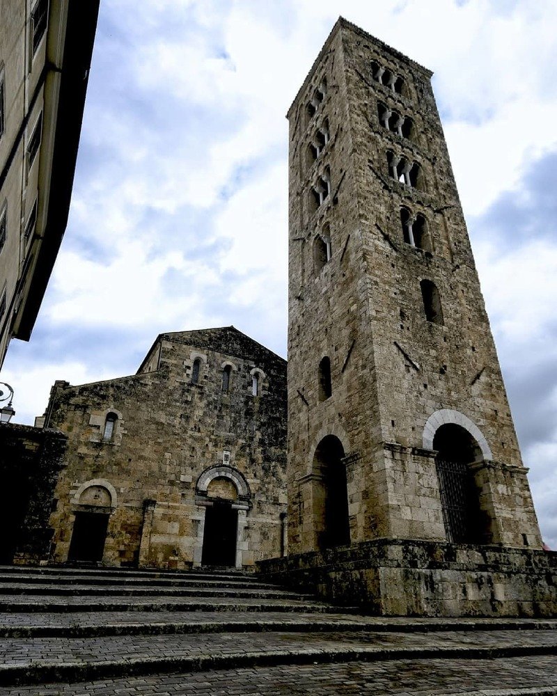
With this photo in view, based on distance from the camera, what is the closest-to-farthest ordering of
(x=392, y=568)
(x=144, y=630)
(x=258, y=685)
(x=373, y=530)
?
(x=258, y=685)
(x=144, y=630)
(x=392, y=568)
(x=373, y=530)

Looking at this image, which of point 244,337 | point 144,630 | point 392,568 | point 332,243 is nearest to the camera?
point 144,630

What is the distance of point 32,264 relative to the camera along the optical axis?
16.9 metres

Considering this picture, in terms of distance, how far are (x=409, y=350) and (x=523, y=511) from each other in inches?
176

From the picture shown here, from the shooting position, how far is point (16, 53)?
827 cm

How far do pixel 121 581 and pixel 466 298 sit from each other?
1135cm

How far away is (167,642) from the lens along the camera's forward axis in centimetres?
463

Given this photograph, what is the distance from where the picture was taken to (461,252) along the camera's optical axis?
14648 mm

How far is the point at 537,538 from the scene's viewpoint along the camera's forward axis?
10672 mm

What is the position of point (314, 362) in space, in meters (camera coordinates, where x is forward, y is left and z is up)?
(13.71, -1.05, -0.42)

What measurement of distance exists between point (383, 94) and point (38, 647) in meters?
18.5

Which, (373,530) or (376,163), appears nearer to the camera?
(373,530)

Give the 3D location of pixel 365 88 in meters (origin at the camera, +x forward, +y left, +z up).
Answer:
(16.55, -3.06, 9.15)

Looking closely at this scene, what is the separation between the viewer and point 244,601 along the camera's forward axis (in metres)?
7.65

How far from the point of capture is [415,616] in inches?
302

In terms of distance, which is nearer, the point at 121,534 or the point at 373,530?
the point at 373,530

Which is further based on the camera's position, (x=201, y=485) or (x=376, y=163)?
(x=201, y=485)

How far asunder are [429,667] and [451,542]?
573 centimetres

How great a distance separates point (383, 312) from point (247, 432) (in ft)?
32.7

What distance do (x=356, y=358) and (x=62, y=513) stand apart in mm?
10934

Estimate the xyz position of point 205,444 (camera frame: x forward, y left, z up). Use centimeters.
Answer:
(1866, 292, -384)

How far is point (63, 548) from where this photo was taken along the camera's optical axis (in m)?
14.8

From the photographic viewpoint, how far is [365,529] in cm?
965
